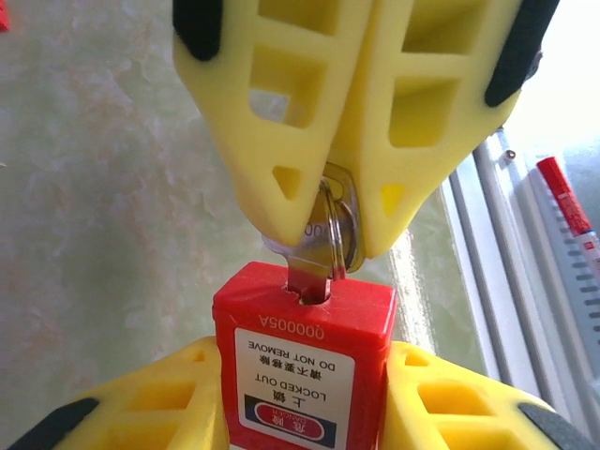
Please report the distance between the lens and the red padlock at (302, 366).
Answer: Approximately 7.5 cm.
Work out whether the silver key at (317, 255) or the spot at pixel (205, 298) is the more distant one.
Answer: The spot at pixel (205, 298).
What's the depth to the spot at pixel (508, 367)?
Answer: Approximately 29.6 cm.
Distance of the spot at pixel (376, 210) from the lens?
Answer: Approximately 6.6 cm.
